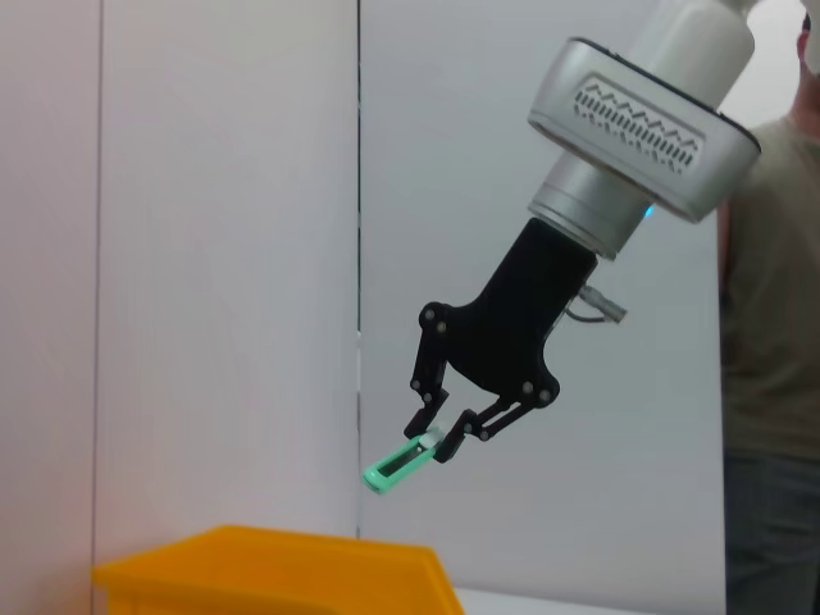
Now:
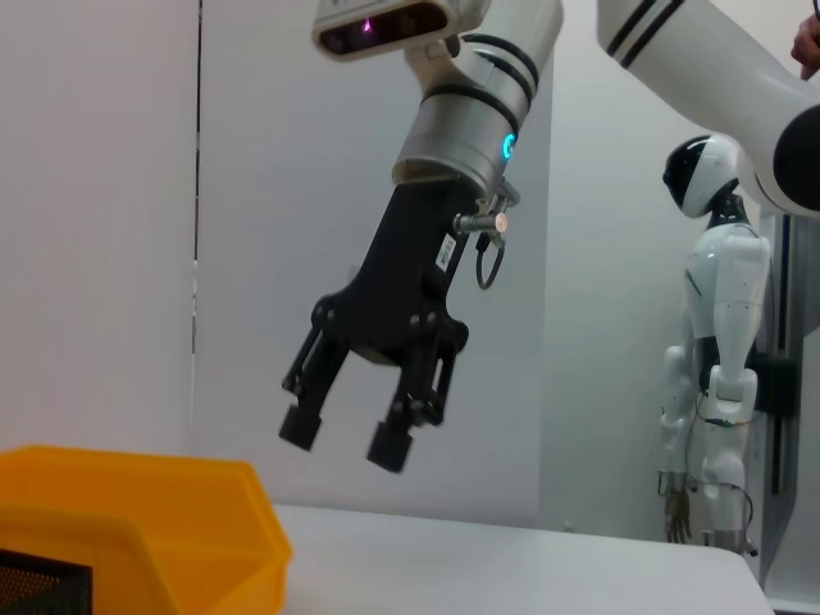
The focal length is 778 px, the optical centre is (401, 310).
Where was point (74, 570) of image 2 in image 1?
out of view
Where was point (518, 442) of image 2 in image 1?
[697, 523]
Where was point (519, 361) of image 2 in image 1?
[694, 436]
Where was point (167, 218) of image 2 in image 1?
[334, 300]
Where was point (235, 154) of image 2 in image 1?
[394, 236]
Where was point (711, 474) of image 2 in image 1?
out of view
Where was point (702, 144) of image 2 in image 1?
out of view
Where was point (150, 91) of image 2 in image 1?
[319, 184]
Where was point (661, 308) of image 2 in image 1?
out of view
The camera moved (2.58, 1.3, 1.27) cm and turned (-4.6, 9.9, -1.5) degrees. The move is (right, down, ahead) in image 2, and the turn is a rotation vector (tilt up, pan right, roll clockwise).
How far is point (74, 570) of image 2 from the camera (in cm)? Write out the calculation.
Match in image 1: out of view, so can't triangulate
Depth by eye: about 36.9 cm
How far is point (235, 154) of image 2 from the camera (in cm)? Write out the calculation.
Match in image 1: (394, 236)
Lens distortion: small
Corrected for the turn = (394, 236) rotated by (4.6, -9.9, 1.5) degrees = (260, 168)
Disparity in x = 260 - 235 = 25 px
Pixels from centre = 260 - 401 = -141 px
Depth = (focal length * move right - pixels from centre * move ahead) / disparity = (778 * 2.58 - (-141) * 1.27) / 25 = (2007.24 - (-179.07)) / 25 = 2186.31 / 25 = 87.5 cm
